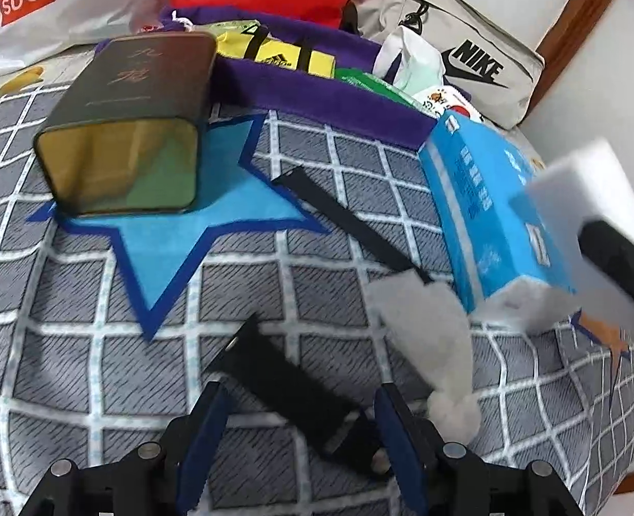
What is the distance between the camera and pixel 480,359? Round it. 16 cm
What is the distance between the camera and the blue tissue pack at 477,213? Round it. 18 cm
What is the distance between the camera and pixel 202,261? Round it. 14 cm
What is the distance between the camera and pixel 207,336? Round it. 12 cm
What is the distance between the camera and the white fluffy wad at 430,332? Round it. 14 cm
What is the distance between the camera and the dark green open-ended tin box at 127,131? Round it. 11 cm
